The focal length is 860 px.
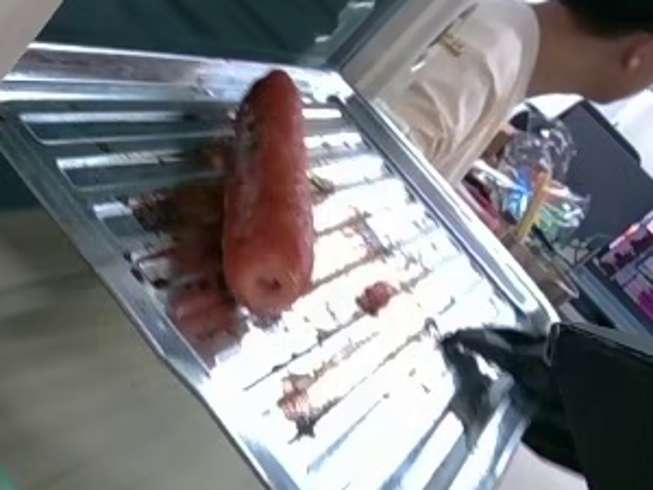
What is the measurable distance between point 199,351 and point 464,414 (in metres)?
0.107

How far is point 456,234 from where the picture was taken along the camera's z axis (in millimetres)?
416

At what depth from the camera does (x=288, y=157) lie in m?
0.261

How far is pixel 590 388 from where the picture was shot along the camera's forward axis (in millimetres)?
98

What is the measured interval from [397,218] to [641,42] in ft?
2.983

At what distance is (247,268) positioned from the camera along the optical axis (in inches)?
8.71

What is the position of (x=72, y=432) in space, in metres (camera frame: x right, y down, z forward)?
(-0.075, 0.056, 0.246)

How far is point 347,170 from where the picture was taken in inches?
14.37

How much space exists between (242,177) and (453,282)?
5.69 inches

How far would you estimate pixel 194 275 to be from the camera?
221mm

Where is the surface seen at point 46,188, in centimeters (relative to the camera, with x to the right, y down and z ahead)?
(-6.6, -1.4, 19.8)

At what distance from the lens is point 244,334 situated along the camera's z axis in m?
0.217

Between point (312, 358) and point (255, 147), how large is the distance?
7.2 centimetres

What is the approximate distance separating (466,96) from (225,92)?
0.820 meters

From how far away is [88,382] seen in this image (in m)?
0.268

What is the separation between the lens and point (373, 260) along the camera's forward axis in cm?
31.4

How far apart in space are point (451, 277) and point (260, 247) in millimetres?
168

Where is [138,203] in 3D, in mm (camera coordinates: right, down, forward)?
(-51, -11, 231)

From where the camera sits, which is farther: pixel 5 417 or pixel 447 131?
pixel 447 131

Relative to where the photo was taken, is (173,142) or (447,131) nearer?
(173,142)

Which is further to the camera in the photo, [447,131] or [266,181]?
[447,131]
